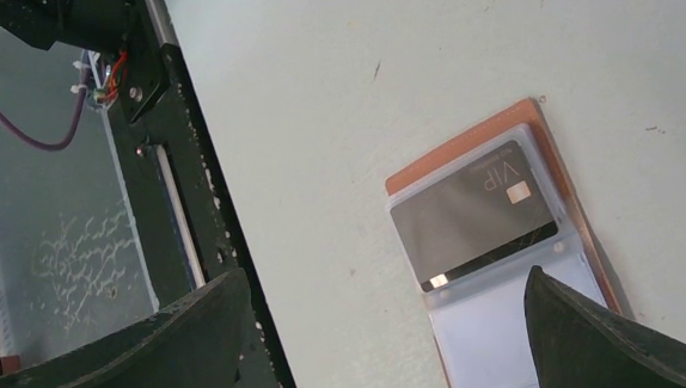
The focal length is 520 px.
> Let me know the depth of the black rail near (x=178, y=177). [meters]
0.485
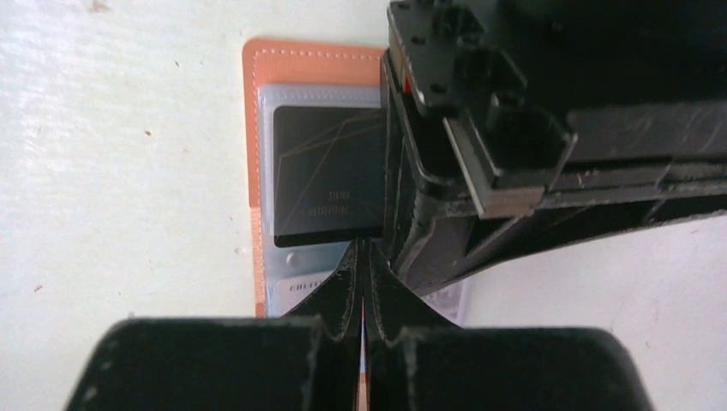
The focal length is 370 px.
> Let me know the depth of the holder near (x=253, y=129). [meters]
0.127
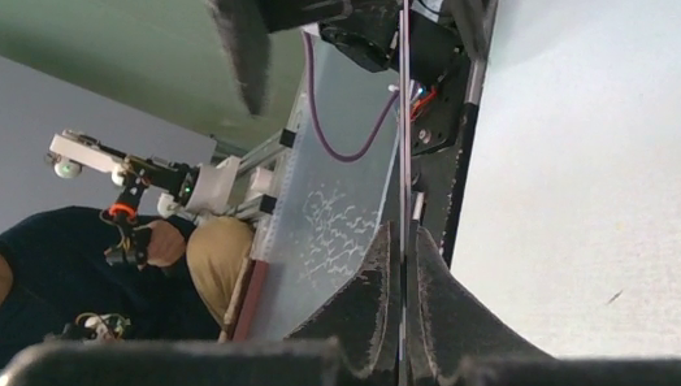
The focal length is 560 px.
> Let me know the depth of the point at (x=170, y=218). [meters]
1.136
